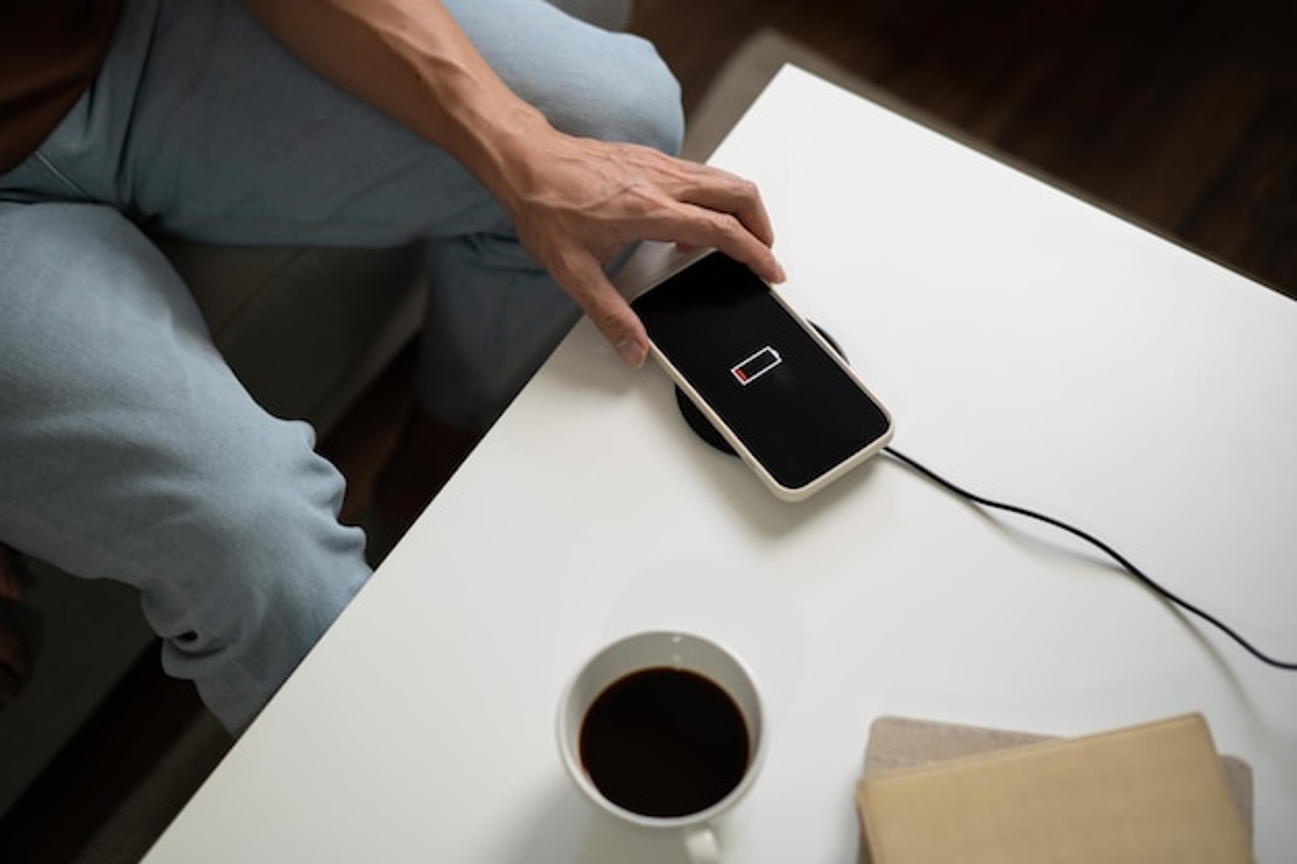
**What size is the smartphone along its longest edge?
1) 0.8 in
2) 5.7 in
3) 1.6 in
4) 3.0 in**
2) 5.7 in

**Would you mind estimating how wide the black coffee is?
1) 3.1 in
2) 2.2 in**
1) 3.1 in

**width check, the smartphone vs 1 in: is it wider
1) No
2) Yes**
2) Yes

**Whats the length of the black charging pad at (705,423)
1) 3.6 in
2) 13.9 in
3) 7.1 in
4) 1.8 in**
1) 3.6 in

